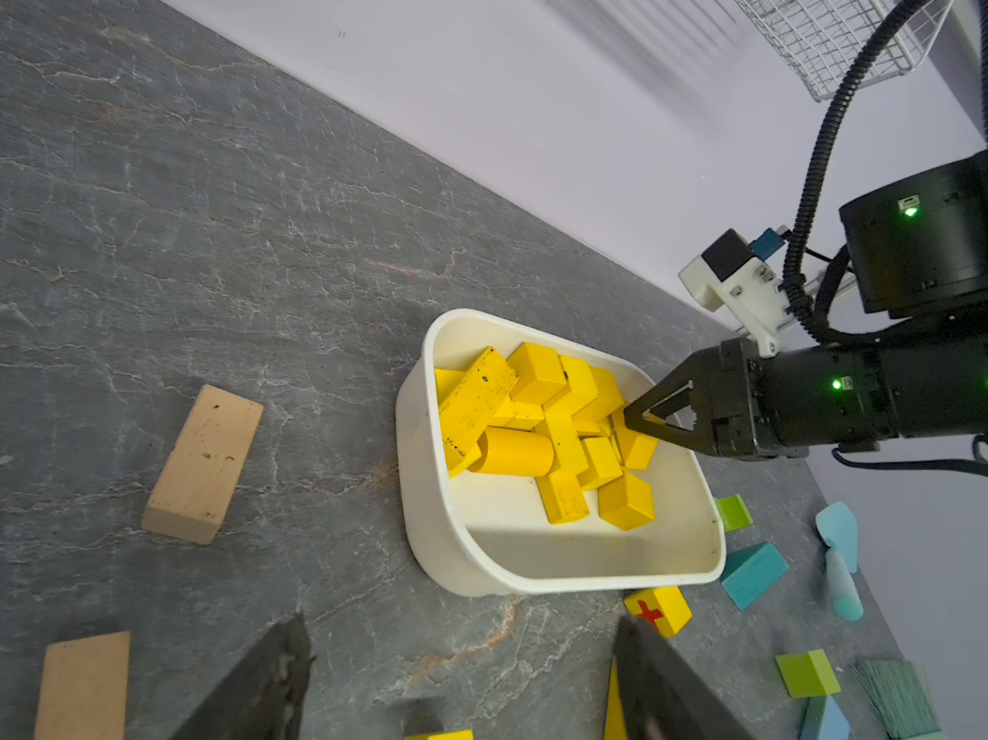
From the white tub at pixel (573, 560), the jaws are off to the left as seen in the photo.
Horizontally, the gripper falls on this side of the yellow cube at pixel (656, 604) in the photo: left
